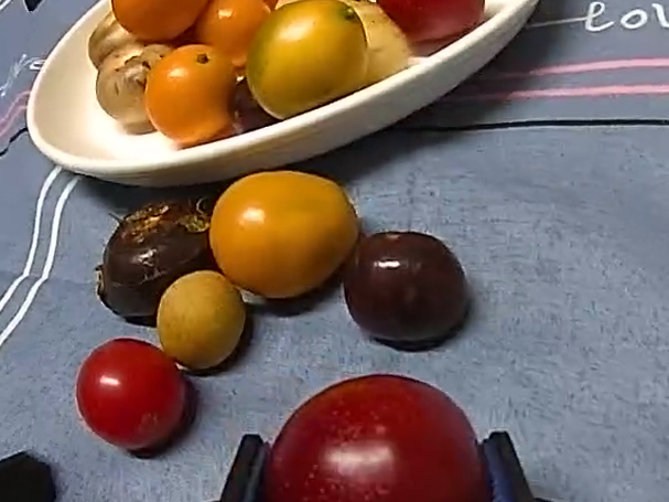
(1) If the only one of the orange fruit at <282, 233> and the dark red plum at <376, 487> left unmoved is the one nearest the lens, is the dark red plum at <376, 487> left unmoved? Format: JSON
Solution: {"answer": "yes"}
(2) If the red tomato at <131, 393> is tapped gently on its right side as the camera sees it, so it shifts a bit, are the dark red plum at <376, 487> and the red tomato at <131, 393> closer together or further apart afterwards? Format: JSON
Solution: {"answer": "further apart"}
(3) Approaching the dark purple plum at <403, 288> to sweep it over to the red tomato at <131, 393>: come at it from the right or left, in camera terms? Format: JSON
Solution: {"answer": "right"}
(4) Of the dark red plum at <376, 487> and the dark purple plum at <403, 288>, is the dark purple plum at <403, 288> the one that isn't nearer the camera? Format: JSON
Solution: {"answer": "yes"}
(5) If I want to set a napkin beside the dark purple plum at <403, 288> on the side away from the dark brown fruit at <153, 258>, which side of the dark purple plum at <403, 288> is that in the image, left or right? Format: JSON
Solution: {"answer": "right"}
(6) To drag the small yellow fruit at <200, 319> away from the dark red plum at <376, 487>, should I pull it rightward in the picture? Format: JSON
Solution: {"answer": "no"}
